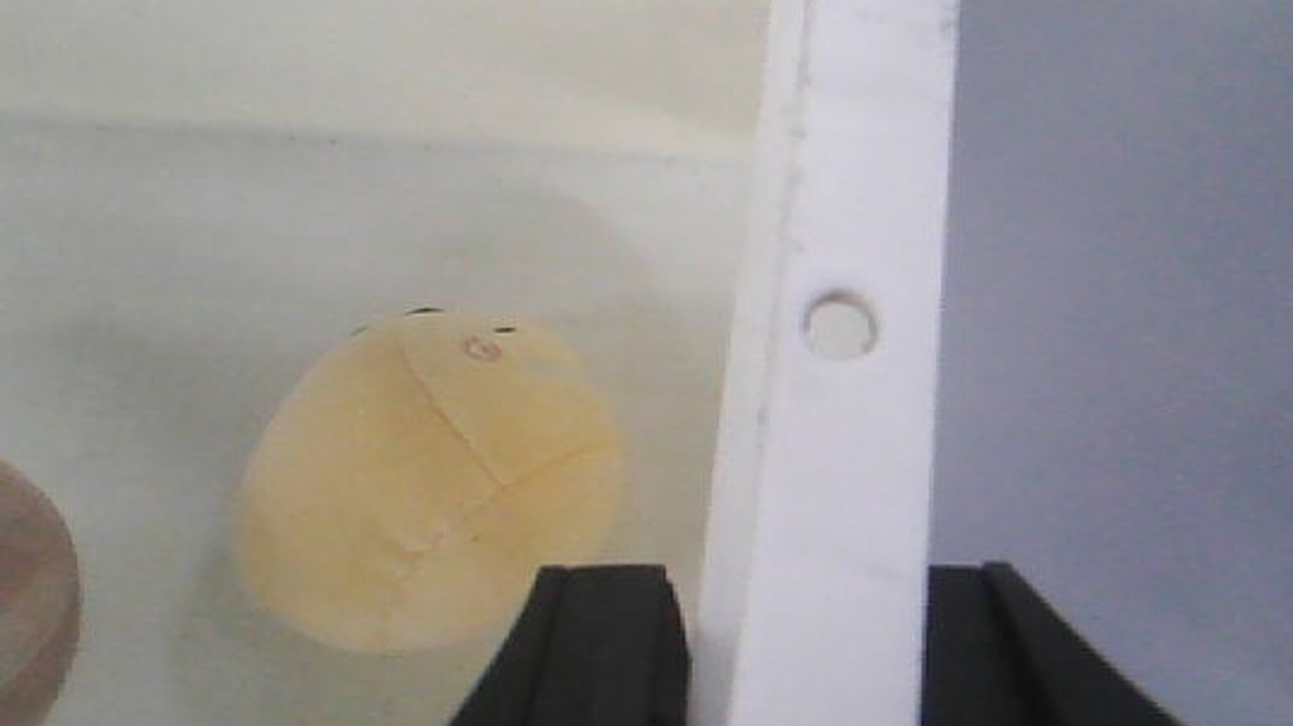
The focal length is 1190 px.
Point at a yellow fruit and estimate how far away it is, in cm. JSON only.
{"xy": [437, 495], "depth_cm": 25.3}
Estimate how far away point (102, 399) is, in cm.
33.1
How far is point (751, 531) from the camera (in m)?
0.094
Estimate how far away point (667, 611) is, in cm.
10.4
